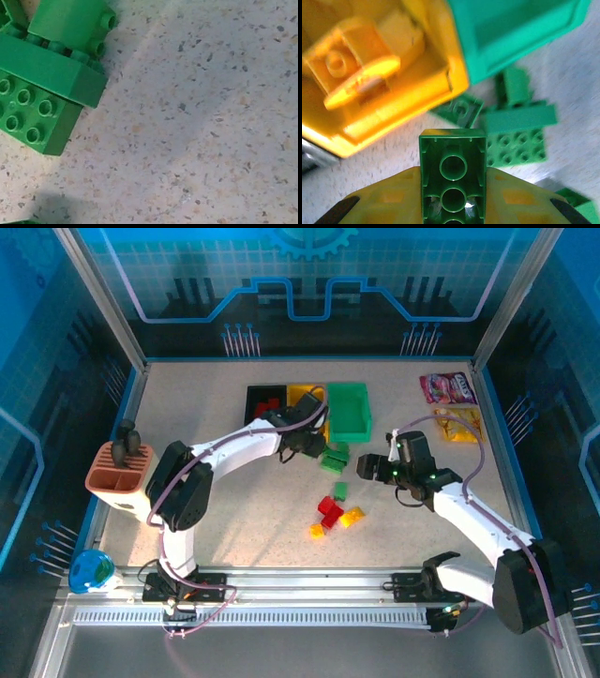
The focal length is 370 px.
How far away from the viewer does the surface at (188, 149) sit, in cm? 18.9 cm
Say the depth of the surface at (20, 190). (Unit: cm) 21.6 cm
If I'm looking through this camera, how far away is the surface at (134, 193), in cm? 19.4 cm
Estimate depth: the surface at (197, 103). (Unit: cm) 19.1 cm
From the camera, how far is the surface at (125, 223), in cm? 19.3 cm
